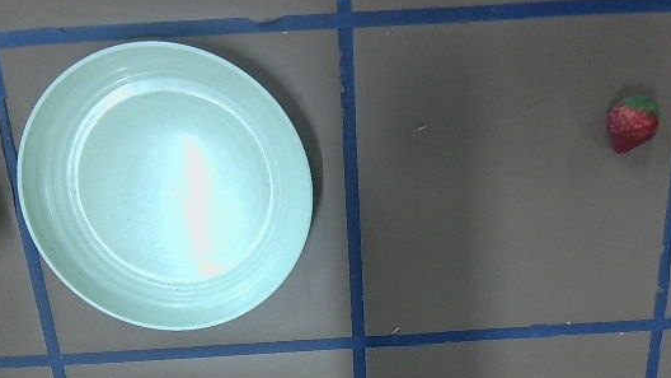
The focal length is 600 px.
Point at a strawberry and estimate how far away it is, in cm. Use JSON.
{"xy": [633, 122], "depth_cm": 39.4}
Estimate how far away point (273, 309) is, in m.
0.457
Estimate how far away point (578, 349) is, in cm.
47.6
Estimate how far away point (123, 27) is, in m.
0.392
